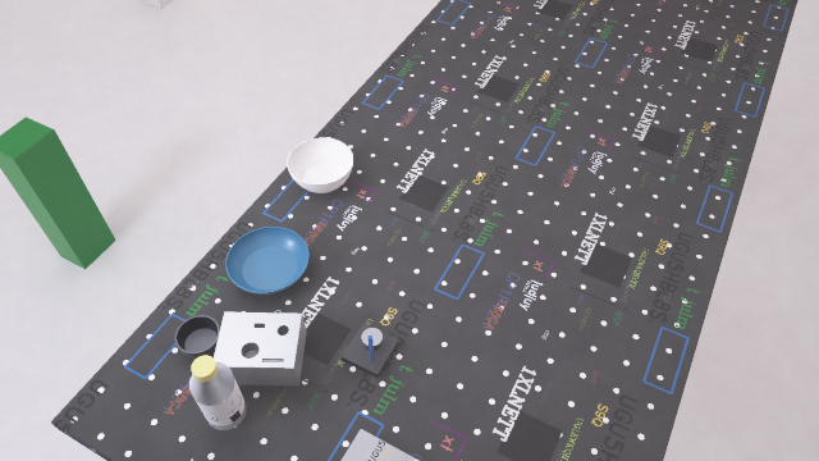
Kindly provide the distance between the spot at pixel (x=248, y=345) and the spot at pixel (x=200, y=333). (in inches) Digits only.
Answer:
4
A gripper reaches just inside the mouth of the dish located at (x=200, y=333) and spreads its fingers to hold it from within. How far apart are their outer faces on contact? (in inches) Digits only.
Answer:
2
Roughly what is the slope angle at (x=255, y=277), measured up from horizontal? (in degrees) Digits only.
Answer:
0
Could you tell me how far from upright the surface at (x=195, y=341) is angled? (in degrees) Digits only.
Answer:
89
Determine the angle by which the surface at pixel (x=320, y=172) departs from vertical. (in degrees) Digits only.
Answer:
89
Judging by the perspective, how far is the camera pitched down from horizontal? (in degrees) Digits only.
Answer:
51
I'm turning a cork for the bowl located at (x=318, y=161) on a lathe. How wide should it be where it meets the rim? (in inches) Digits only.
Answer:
5
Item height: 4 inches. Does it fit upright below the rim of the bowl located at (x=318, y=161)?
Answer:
No
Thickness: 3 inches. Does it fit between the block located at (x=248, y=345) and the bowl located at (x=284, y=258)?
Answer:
No
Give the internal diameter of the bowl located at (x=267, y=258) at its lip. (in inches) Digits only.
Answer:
5
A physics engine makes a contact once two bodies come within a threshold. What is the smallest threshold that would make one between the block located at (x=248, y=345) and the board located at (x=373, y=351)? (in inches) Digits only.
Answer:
2
